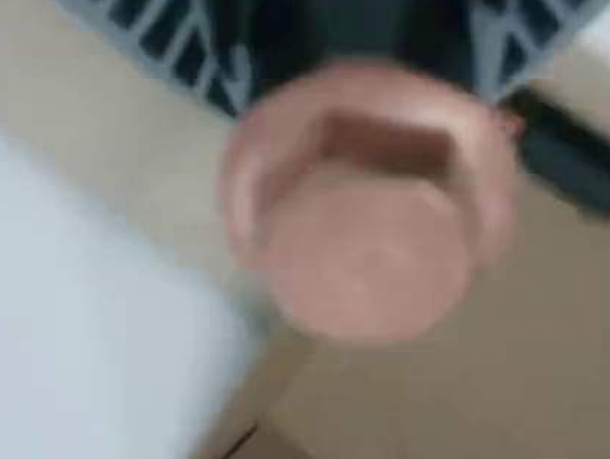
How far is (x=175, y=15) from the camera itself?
0.255 ft

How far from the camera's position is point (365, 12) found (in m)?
0.079

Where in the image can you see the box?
(530, 430)

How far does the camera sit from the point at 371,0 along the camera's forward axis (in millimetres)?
80

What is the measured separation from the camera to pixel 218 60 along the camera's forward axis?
8.5 centimetres
